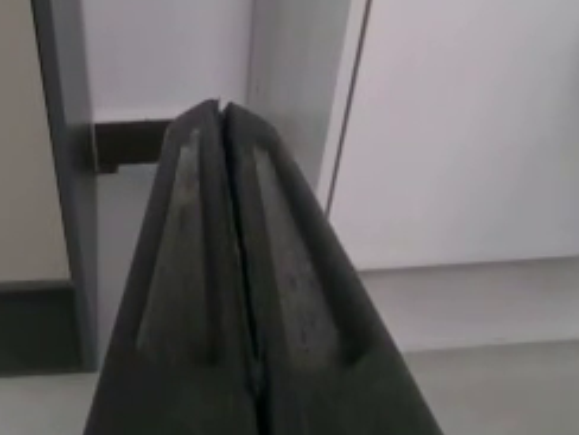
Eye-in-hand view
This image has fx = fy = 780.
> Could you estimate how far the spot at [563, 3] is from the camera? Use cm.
34.5 cm from the camera.
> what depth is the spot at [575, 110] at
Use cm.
It's 39.7 cm away.
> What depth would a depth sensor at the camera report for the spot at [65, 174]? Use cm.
It's 36.2 cm away.
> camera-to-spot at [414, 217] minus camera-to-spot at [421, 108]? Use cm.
That's about 6.1 cm.
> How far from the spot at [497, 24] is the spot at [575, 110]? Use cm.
I'd say 7.5 cm.
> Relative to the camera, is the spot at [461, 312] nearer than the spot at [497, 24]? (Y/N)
N.
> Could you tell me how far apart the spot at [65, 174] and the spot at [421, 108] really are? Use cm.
Around 17.0 cm.
